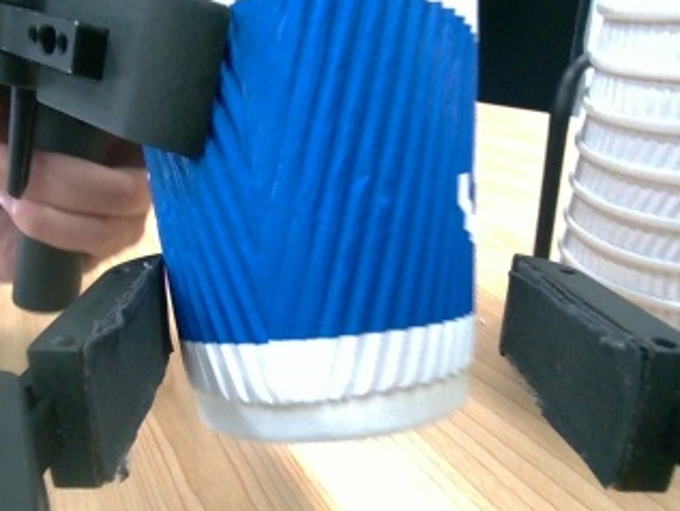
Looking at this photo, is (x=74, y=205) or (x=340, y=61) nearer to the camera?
(x=340, y=61)

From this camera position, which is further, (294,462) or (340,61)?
(294,462)

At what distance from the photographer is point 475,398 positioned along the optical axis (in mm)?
213

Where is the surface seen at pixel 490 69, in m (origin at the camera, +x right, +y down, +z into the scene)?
(0.445, -0.557, 1.441)

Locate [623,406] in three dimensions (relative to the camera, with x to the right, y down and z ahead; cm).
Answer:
(4.1, 2.2, 7.3)

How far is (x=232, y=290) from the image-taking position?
0.263 ft

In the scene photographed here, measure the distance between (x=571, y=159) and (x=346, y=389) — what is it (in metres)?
0.427

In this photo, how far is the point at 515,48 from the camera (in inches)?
54.36

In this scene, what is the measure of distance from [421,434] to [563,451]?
0.174ft

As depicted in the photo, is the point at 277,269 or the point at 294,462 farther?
the point at 294,462

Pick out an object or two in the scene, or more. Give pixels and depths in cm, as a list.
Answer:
- cup [335,192]: 7.4 cm

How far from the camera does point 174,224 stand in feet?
0.281

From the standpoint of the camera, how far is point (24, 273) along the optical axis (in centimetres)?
15.2

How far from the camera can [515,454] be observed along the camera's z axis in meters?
0.188

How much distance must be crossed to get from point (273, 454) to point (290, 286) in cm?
14.3

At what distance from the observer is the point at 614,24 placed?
0.514ft

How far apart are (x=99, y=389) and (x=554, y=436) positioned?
18.6 centimetres

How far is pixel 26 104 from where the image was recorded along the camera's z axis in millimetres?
100
